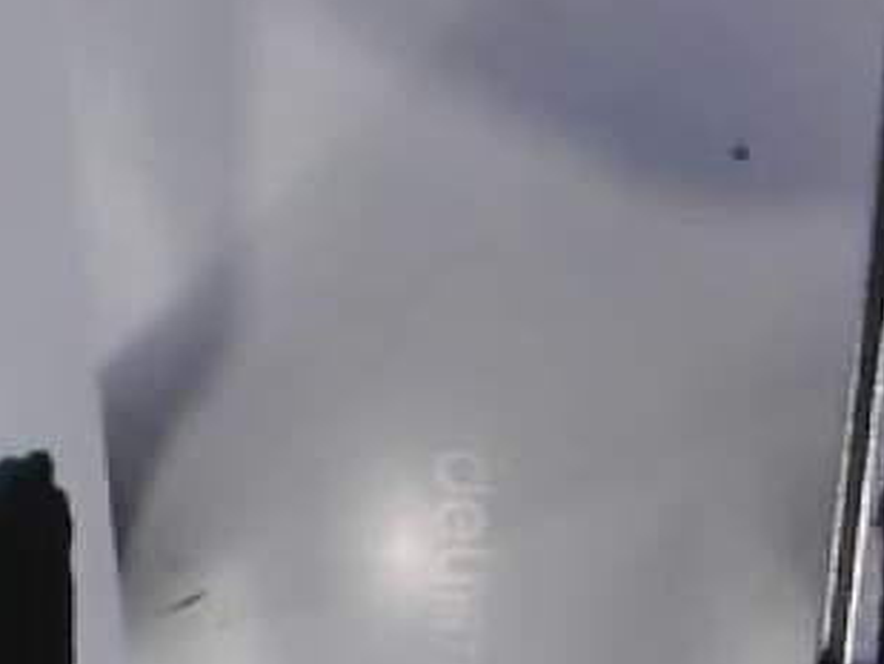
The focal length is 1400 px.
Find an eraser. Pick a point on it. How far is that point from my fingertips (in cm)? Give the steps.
Where the fingertips would meet: at (468, 539), depth ~ 12.1 cm
Eraser: at (490, 327), depth ~ 11.6 cm
Ahead = object depth - fingertip depth = 11.6 - 12.1 = -0.5 cm
Right of the fingertips ~ 0.2 cm
Down from the fingertips ~ -1.9 cm
Distance = sqrt(ahead**2 + right**2 + down**2) = sqrt((-0.5)**2 + 0.2**2 + (-1.9)**2) = 2.0 cm
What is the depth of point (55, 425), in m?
0.166
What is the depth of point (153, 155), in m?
0.114
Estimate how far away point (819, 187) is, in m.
0.109
